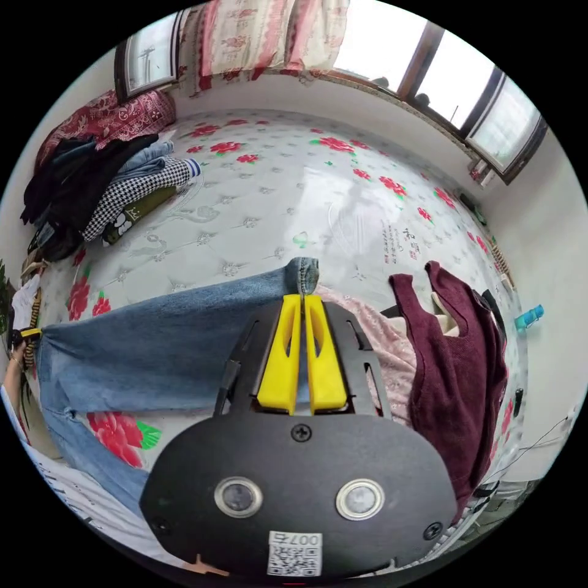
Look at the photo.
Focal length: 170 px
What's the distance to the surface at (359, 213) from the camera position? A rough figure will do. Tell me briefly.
The camera is 418 millimetres from the surface at (359, 213).
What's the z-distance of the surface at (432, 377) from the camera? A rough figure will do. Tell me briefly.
Around 222 millimetres.
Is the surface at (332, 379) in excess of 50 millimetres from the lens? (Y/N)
Y
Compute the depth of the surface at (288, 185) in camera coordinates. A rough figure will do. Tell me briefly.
Close to 416 millimetres.
